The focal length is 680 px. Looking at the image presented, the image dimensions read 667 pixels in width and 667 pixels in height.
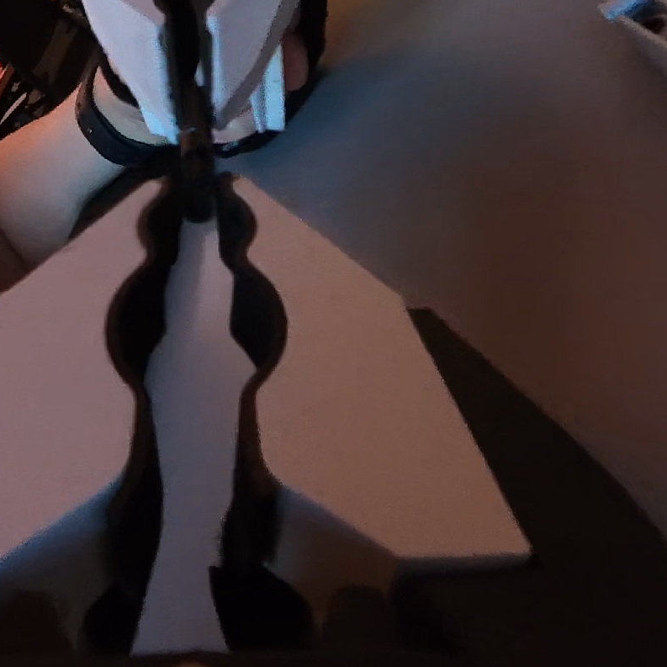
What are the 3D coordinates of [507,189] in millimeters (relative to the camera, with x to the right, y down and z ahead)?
(40, -36, 172)

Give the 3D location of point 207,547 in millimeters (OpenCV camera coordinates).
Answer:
(-37, 57, 191)

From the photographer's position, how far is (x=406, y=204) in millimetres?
197

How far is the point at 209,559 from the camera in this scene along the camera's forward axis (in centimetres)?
18.9

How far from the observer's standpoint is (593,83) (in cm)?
16.9

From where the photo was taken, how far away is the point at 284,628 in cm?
16.0

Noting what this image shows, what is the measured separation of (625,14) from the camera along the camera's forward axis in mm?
151

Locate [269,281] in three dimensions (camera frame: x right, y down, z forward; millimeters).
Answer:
(-11, -8, 100)

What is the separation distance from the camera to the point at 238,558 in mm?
179

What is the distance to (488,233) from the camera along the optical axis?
17.1 centimetres

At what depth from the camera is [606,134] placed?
0.522 feet

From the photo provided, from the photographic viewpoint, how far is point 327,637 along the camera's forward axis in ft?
0.207
